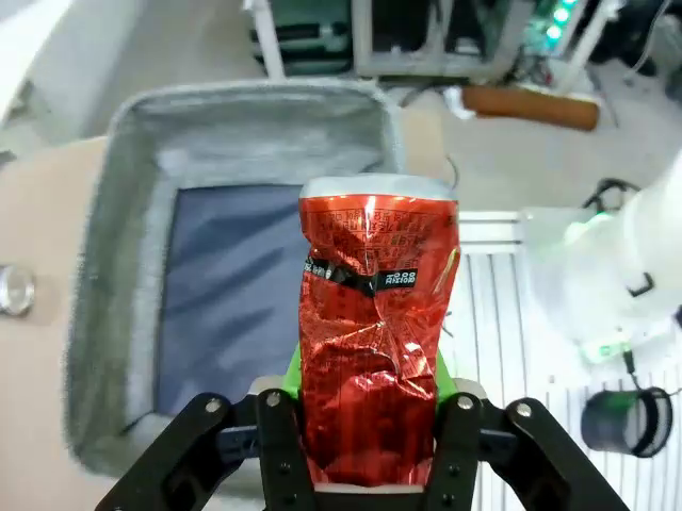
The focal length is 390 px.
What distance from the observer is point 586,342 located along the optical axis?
390mm

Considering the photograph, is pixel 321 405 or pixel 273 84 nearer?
pixel 321 405

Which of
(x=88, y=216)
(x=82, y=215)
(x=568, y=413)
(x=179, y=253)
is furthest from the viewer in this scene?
(x=568, y=413)

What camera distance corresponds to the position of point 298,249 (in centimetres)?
32.1

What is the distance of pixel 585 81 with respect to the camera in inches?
53.63

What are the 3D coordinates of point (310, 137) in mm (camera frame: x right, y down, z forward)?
(-26, -106, 321)

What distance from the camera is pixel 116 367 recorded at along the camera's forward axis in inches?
10.19

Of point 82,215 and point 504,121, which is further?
point 504,121

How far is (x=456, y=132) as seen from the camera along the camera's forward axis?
1.261 m

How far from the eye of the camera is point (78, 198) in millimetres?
357

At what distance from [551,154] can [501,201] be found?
0.319 metres

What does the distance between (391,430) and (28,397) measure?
15.34 inches

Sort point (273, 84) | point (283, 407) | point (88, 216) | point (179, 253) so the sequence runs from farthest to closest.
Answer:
point (179, 253)
point (273, 84)
point (88, 216)
point (283, 407)

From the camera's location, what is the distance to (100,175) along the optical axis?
0.786ft

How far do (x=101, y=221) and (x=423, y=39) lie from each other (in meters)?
1.275

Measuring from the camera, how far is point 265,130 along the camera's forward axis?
1.026 ft

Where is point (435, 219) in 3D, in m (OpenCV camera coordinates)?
(0.027, -0.012, 0.108)

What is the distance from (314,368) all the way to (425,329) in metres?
0.035

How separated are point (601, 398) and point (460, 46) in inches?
51.15

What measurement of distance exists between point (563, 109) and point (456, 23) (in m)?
0.514

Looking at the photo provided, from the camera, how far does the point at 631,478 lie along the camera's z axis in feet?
1.173

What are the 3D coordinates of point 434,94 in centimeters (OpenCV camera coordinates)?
(34.6, -62.2, 132.3)

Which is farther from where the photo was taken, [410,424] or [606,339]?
[606,339]
